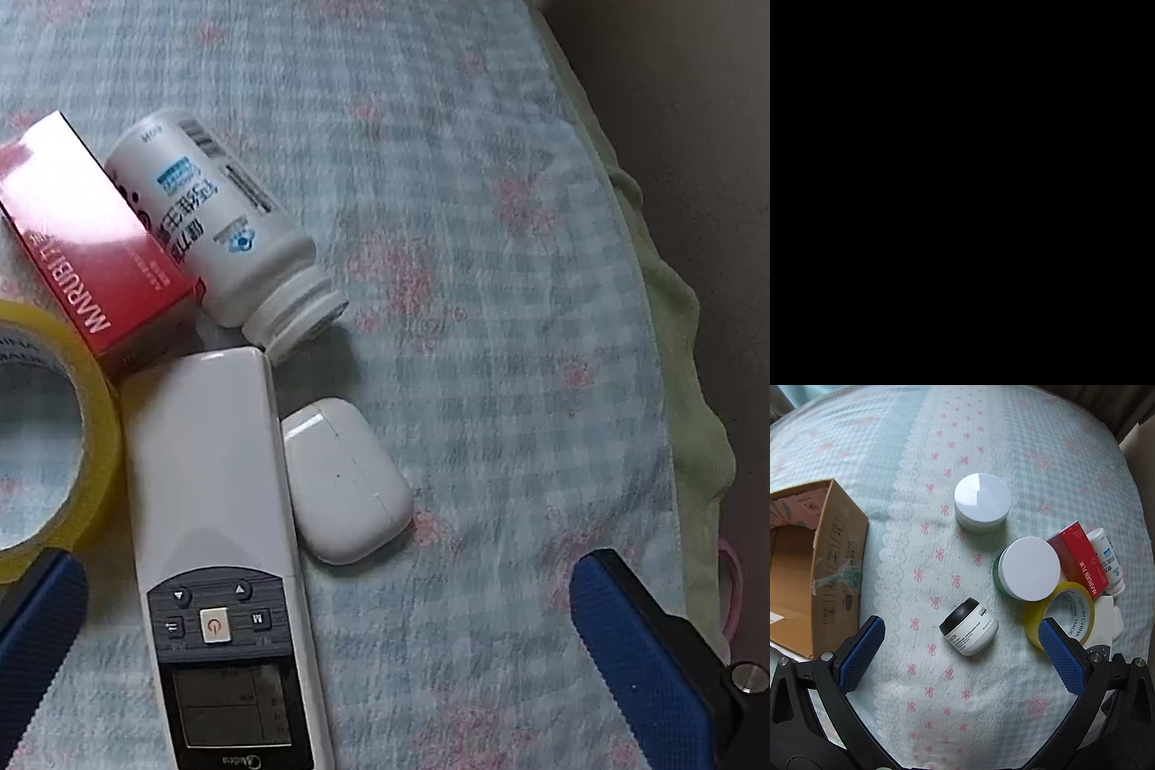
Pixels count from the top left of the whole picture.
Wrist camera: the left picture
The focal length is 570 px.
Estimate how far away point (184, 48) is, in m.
0.27
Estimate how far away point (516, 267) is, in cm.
26.8
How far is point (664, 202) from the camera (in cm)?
53.5
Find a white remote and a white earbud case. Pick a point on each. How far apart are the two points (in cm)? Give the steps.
White remote: at (227, 577), depth ≈ 18.6 cm
White earbud case: at (344, 478), depth ≈ 21.2 cm
Gap in the image plane ≈ 5.1 cm
Depth gap = 21.2 - 18.6 = 2.6 cm
Total distance = √(gap in the image plane² + depth gap²) = √(5.1² + 2.6²) = 5.7 cm
